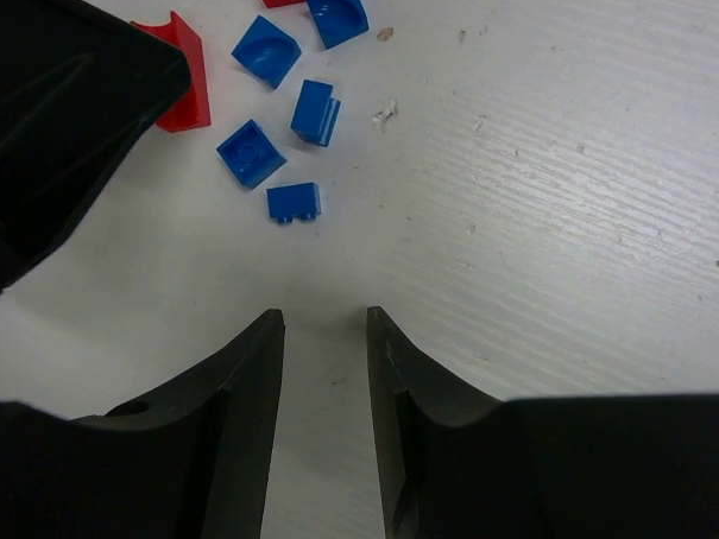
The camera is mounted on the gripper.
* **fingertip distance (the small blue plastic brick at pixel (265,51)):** 4 in
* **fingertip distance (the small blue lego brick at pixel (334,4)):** 4 in
